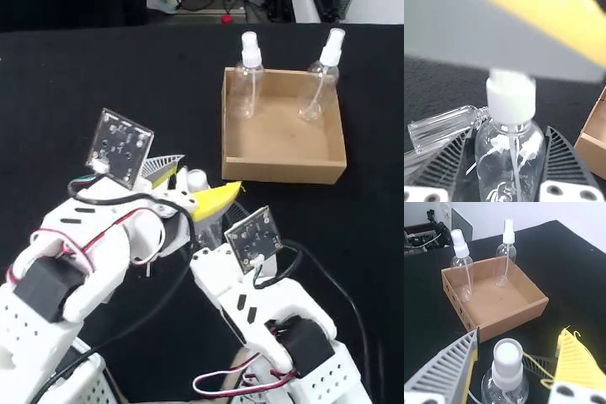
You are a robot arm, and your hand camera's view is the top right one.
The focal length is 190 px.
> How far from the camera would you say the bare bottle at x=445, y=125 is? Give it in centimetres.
~26.8 cm.
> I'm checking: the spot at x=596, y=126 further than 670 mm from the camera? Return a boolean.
False
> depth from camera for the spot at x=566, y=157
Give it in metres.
~0.097 m.
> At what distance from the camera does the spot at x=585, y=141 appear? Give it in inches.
~8.6 in.
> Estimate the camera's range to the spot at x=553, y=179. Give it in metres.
~0.085 m.
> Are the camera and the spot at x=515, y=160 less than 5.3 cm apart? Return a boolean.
False
